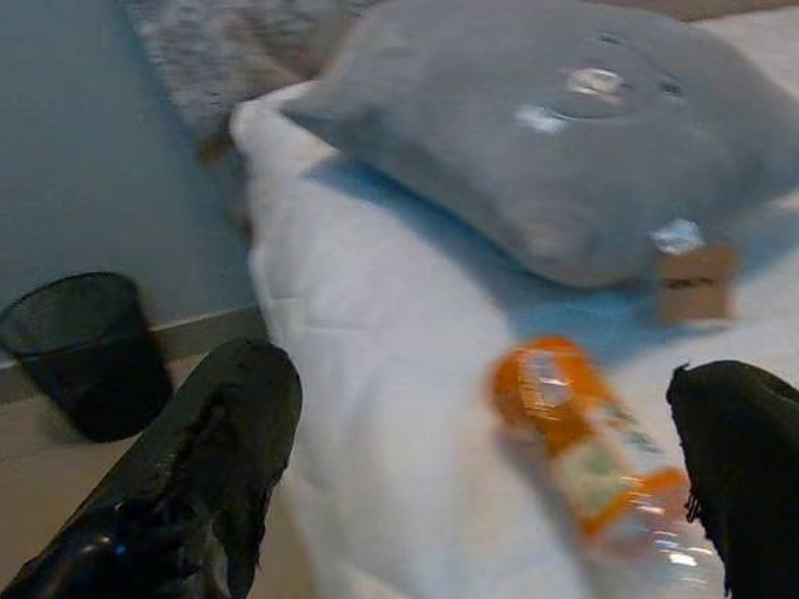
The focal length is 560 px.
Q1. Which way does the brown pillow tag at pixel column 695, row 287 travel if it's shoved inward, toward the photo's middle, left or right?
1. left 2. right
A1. 1

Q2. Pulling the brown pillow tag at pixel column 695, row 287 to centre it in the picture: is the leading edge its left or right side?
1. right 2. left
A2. 2

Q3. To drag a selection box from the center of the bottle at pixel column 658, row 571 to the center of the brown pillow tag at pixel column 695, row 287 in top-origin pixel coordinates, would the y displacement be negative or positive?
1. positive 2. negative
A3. 2

